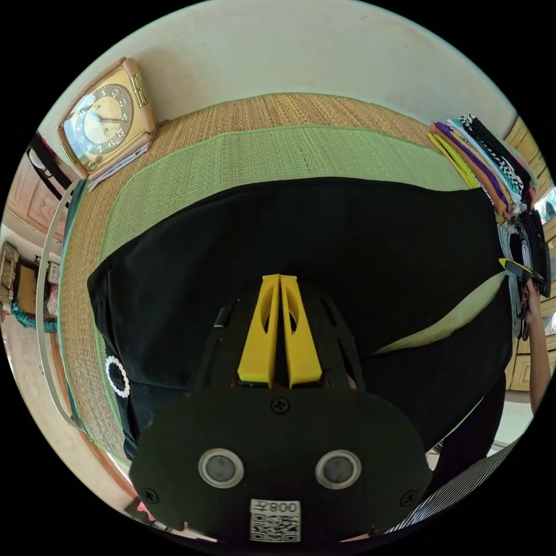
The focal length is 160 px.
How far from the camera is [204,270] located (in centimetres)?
19.7

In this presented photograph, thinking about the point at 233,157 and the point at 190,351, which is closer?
the point at 190,351

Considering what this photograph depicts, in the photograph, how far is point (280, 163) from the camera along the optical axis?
243mm

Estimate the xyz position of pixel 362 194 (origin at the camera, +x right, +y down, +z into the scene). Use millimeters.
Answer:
(134, -144, 222)

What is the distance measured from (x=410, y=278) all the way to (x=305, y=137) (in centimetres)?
33.7

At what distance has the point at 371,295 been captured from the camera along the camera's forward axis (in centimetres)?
19.5

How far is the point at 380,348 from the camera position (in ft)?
0.594

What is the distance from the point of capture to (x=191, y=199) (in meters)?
0.232

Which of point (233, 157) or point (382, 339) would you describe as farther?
point (233, 157)

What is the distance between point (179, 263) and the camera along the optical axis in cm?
19.7

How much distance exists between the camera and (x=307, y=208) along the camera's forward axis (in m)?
0.217

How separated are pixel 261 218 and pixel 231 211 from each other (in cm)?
4.5

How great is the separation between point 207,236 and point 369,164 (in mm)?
332

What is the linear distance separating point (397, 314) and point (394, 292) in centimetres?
3.1

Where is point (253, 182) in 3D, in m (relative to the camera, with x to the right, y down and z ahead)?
(-0.043, -0.163, 0.235)

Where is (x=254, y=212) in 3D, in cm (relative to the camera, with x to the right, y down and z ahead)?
(-3.6, -9.9, 21.5)

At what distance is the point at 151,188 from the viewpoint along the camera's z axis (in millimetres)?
244

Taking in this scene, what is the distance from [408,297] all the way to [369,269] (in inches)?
3.07

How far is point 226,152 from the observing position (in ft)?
0.824

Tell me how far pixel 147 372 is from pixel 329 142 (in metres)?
0.522
